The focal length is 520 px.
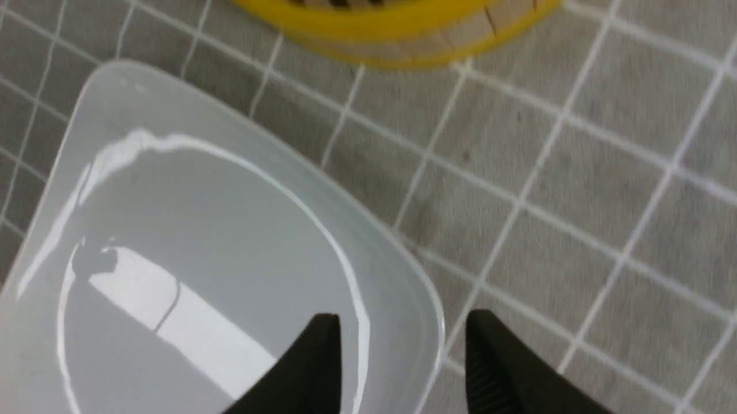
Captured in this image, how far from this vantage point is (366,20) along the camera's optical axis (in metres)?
0.207

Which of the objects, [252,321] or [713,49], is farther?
[252,321]

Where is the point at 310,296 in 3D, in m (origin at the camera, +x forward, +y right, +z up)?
(0.276, -0.036, -0.042)

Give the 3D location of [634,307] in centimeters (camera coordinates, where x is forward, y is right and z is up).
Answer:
(23.5, 11.4, -4.1)

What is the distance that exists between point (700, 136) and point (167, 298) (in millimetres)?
285

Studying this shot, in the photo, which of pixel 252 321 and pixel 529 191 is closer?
pixel 529 191

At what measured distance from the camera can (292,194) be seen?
0.274 metres

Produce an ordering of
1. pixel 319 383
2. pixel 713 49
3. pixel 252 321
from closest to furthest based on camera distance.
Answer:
1. pixel 319 383
2. pixel 713 49
3. pixel 252 321

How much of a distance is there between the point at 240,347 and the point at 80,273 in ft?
0.389

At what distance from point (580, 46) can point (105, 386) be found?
1.076 ft

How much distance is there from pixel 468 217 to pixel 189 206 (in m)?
0.157

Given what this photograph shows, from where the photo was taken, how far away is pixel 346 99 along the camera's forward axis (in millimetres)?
273

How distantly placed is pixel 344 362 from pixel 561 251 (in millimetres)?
122

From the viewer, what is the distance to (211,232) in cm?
29.4

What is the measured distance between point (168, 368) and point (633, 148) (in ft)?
0.901

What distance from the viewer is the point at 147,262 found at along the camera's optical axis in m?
0.308

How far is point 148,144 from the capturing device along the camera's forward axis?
302mm

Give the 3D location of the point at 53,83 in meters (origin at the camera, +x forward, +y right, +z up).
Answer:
(0.332, -0.207, 0.084)

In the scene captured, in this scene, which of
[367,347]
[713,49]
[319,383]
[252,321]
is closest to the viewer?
[319,383]

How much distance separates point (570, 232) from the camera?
24.2cm

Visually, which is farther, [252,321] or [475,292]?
[252,321]

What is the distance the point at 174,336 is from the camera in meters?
0.305

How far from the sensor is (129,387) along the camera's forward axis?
1.040 feet
